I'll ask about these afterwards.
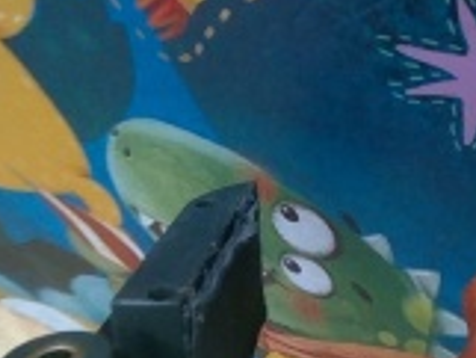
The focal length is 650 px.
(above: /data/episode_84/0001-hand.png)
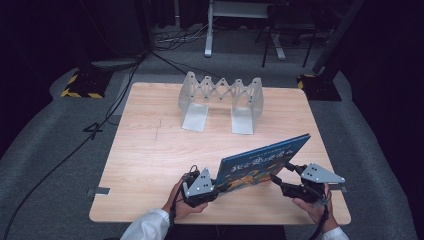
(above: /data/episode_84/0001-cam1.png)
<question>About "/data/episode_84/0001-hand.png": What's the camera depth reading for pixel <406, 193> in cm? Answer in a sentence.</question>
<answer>The camera is 8.5 cm from pixel <406, 193>.</answer>
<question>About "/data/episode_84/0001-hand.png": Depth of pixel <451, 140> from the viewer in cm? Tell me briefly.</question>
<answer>Close to 7.6 cm.</answer>
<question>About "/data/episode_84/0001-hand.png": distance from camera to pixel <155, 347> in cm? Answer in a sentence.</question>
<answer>I'd say 7.2 cm.</answer>
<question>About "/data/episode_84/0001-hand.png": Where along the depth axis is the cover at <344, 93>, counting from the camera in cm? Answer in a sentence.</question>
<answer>That's 8.1 cm.</answer>
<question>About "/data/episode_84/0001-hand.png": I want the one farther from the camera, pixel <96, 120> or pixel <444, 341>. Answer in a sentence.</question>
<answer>Pixel <96, 120> is the more distant one.</answer>
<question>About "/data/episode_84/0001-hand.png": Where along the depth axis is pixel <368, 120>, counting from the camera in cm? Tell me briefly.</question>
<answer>Somewhere near 8.1 cm.</answer>
